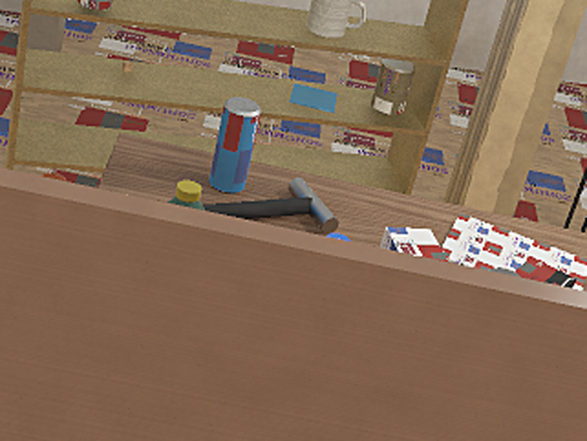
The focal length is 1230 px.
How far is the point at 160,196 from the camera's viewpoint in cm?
173.0

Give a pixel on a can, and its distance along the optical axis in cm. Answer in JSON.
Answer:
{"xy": [234, 145], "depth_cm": 173.0}

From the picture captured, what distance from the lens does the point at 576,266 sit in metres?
1.773

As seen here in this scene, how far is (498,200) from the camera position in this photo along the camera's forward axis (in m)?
2.756

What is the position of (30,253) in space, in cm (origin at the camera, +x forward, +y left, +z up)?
(74.2, 15.8, -2.0)

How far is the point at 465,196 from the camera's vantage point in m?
2.756

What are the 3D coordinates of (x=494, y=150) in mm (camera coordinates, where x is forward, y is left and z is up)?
(2694, -443, 153)

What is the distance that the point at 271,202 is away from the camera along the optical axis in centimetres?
173.1

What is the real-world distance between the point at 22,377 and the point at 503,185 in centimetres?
205.7

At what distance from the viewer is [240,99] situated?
1738 millimetres

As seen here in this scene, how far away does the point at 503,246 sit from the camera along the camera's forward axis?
177.9cm

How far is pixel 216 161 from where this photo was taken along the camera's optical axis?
1.756m
